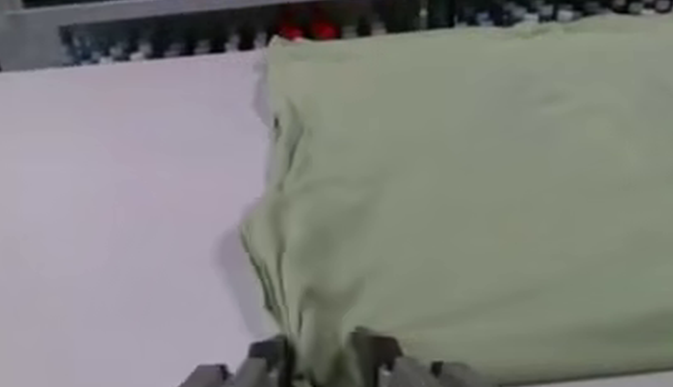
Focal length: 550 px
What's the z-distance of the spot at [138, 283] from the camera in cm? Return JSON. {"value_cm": 30.6}
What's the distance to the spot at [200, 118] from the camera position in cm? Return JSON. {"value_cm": 46.0}
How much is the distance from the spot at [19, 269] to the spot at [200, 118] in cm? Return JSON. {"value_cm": 19.8}
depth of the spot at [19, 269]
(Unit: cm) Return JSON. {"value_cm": 31.2}
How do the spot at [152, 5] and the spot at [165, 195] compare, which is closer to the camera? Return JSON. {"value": "spot at [165, 195]"}
